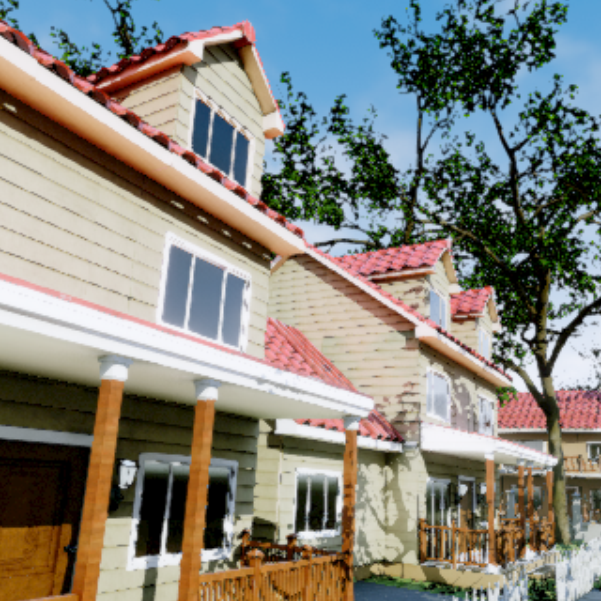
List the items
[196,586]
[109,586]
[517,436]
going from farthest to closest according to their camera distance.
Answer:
[517,436] → [109,586] → [196,586]

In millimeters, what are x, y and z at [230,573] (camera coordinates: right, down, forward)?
(-712, 2778, 5975)

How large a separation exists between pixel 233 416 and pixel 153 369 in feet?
12.4

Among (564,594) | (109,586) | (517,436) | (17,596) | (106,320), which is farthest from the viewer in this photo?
(517,436)

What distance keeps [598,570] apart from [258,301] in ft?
46.2

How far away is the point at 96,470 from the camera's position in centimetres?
476

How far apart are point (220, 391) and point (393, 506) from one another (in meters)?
10.1

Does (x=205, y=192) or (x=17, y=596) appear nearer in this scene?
(x=17, y=596)

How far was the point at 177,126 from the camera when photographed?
8792 mm

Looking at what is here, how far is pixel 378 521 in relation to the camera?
15.0m

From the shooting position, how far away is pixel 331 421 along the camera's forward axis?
12.5 meters

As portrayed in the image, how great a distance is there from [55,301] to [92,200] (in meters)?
3.28

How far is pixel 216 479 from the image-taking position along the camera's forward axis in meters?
8.73

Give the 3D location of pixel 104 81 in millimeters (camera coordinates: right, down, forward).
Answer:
(-3134, -3471, 9769)

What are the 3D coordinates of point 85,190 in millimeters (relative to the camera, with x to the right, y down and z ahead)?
(-2570, -1297, 7258)

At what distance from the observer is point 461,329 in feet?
70.1

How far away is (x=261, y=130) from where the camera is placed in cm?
1070

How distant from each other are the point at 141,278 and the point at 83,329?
329 cm

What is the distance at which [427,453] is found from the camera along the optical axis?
15.9m

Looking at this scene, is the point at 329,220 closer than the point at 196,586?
No

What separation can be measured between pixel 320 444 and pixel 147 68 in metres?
8.10

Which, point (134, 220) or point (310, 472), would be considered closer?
point (134, 220)

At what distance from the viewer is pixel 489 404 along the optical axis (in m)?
21.8
